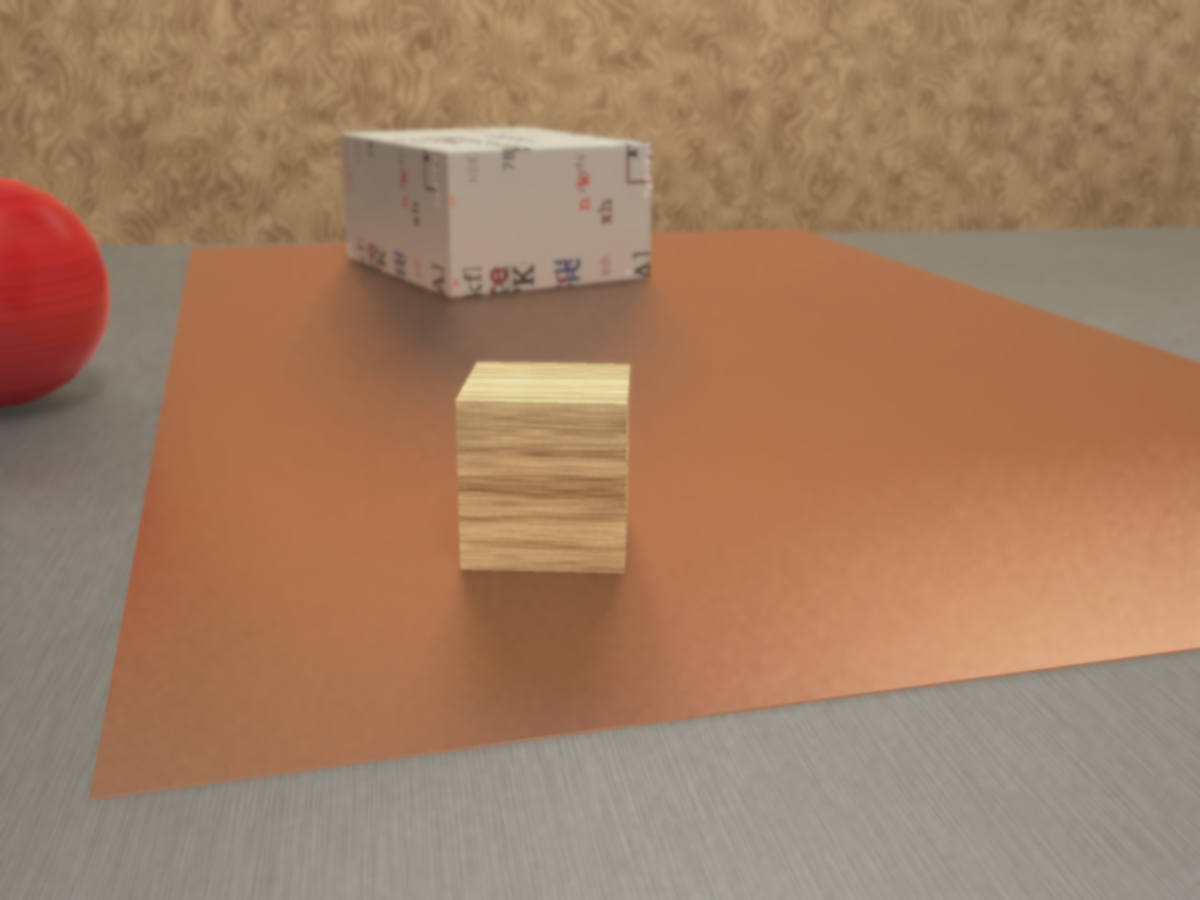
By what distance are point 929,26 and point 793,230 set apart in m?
0.227

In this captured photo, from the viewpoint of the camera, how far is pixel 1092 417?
0.341 meters

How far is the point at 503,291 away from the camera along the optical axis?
1.643 ft

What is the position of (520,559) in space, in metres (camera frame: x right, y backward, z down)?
(-0.015, -0.239, 0.020)

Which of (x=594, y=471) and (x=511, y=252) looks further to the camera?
(x=511, y=252)

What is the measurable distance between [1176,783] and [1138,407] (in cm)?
19.9

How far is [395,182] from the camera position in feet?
1.700

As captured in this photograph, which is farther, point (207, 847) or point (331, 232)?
point (331, 232)

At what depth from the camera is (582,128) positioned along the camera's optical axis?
79.1 centimetres

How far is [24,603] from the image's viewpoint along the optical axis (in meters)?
0.225

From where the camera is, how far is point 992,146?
0.838 m

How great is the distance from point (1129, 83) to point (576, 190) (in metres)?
0.510

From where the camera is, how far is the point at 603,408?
0.229m

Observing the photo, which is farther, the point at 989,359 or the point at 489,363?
the point at 989,359

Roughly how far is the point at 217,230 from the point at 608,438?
60.6 centimetres

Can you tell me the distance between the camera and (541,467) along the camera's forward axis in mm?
233

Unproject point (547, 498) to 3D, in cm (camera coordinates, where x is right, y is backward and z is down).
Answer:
(-1.0, -23.5, 0.9)
